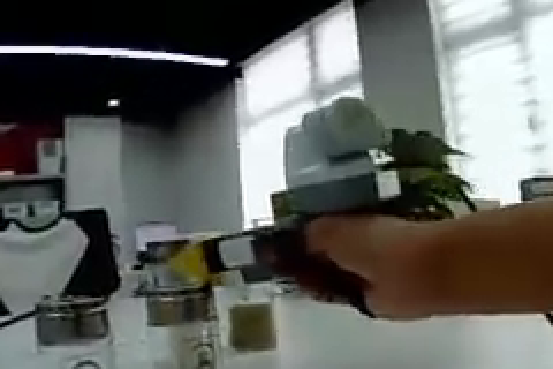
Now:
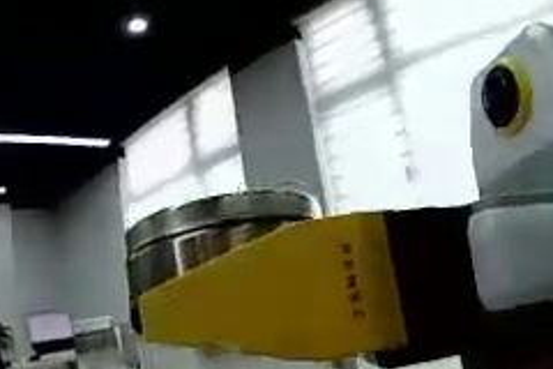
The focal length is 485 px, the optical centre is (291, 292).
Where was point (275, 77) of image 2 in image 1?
[402, 12]
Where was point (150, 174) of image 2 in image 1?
[268, 96]
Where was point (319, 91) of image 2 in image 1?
[446, 29]
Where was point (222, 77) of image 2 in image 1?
[345, 8]
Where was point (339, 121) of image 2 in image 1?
[466, 62]
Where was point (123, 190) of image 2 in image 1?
[239, 110]
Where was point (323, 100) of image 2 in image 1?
[450, 39]
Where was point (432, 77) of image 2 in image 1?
out of view
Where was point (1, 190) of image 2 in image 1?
[113, 103]
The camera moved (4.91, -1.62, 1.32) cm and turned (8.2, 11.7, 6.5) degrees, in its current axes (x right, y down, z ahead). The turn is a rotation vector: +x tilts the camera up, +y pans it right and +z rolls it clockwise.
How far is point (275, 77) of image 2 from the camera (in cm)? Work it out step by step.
In image 1: (402, 12)
Lens distortion: too large to triangulate
Estimated depth: about 301.2 cm
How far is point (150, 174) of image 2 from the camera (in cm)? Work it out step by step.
In image 1: (268, 96)
Lens distortion: too large to triangulate
Estimated depth: about 409.7 cm
